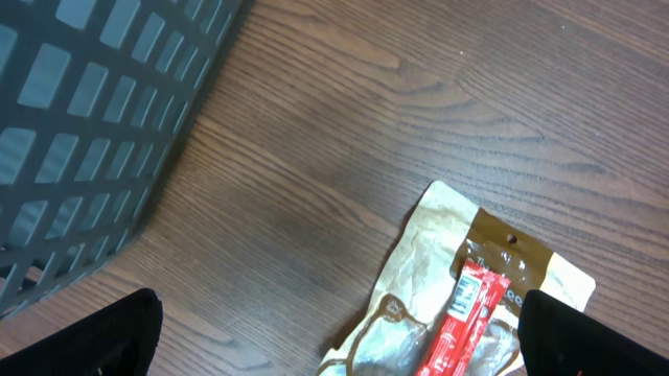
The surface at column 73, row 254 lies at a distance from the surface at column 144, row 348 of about 6.3 inches.
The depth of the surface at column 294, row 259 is 11.7 inches.
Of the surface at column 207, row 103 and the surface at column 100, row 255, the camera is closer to the surface at column 100, row 255.
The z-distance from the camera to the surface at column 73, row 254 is 8.1 inches.
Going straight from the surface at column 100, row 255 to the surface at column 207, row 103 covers 5.8 inches.
